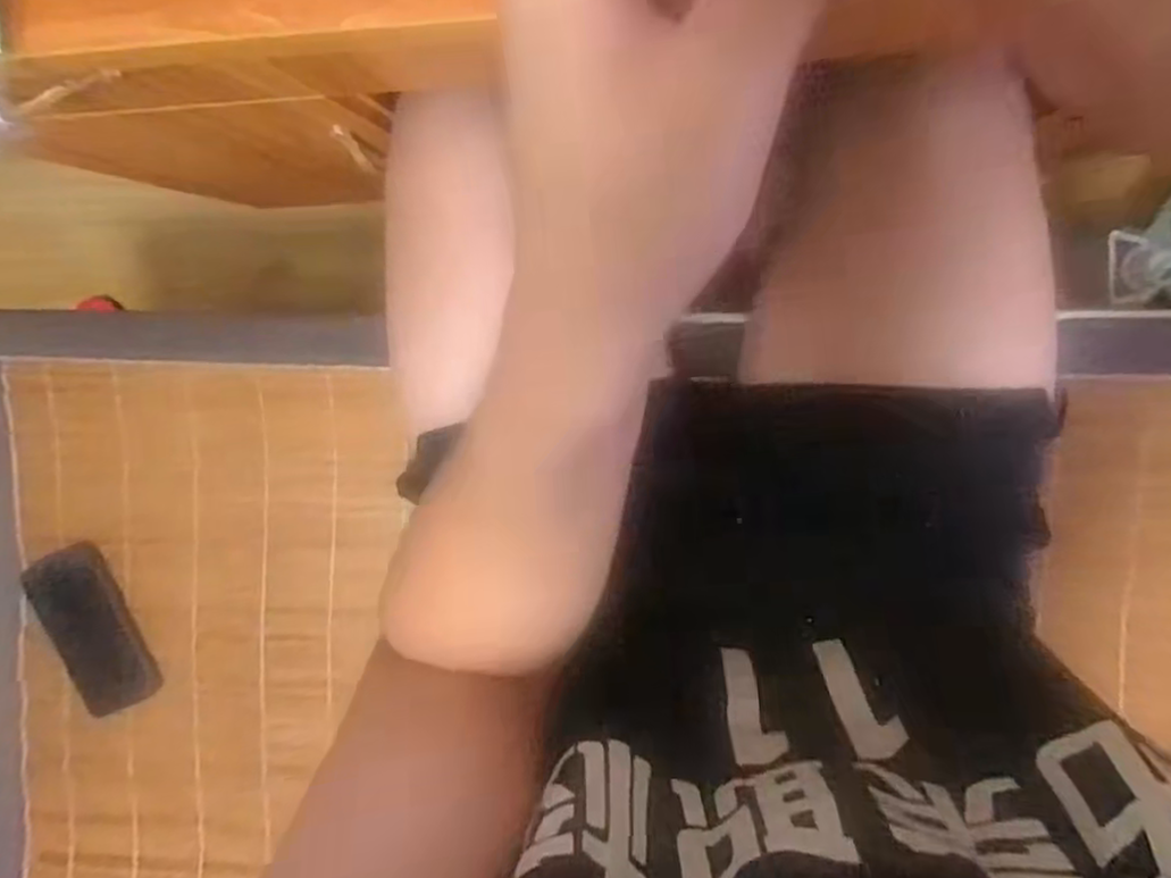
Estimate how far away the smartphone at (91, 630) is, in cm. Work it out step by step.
Edge pixels: (51, 553), (133, 707)
Real size parallel to the image plane ≈ 15.7 cm
Apparent size = sqrt((133 - 51)^2 + (707 - 553)^2) = 174 px
Focal length ≈ 770 px
Depth = focal length * real size / apparent size = 770 * 15.7 / 174 = 69.5 cm
